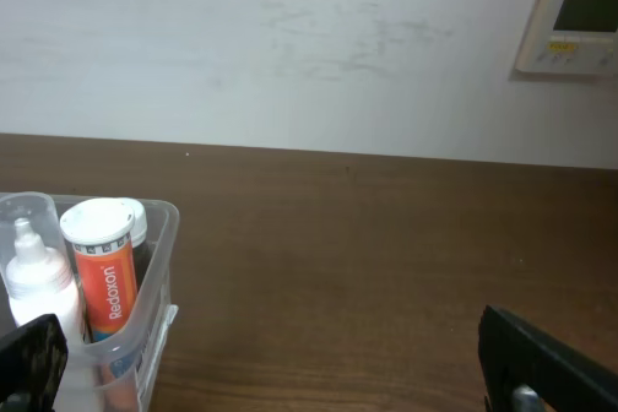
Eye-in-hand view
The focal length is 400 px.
**Question:** how far is the white bottle located at (43,291) in front of gripper along the direction its pointing
Answer in m. Tell me briefly.
**Answer:** 0.077 meters along the approach axis.

**Question:** Estimate the left/right move needed to align the gripper with the white cap located at (97,221). Answer in m. Tell me briefly.
**Answer:** That's 0.077 meters to the left.

**Question:** Ignoring left-right and up-down, how far ahead of the fingers along the gripper's axis is the white cap located at (97,221)? Answer in m. Tell me briefly.
**Answer:** Approximately 0.095 meters.

